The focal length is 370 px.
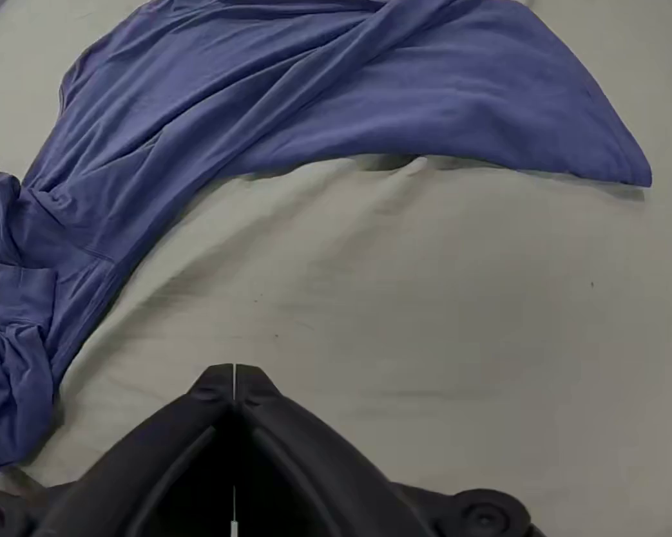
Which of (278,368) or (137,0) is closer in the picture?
(278,368)

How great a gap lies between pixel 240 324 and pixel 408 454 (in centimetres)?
12.2

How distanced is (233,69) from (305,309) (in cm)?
19.9

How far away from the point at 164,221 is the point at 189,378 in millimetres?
113

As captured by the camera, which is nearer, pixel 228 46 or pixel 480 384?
pixel 480 384

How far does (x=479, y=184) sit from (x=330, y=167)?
97 millimetres

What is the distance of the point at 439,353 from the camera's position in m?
0.20

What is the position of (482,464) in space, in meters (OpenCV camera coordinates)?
(0.085, 0.105, 0.176)

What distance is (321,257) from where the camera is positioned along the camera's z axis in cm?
21.9

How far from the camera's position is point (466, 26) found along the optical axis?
256 mm

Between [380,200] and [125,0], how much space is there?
48.8cm

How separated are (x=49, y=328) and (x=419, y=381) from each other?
0.862 feet

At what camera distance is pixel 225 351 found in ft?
0.69

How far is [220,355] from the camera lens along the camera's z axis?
0.21 m

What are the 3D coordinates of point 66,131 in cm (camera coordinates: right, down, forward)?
(-27.7, -14.2, 29.0)

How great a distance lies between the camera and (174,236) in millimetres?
235

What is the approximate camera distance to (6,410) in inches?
7.50

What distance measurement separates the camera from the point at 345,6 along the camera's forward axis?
27.7 cm

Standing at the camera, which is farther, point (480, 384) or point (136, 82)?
point (136, 82)

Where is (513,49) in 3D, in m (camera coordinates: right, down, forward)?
(0.155, -0.163, 0.242)

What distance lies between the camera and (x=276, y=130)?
0.813 ft
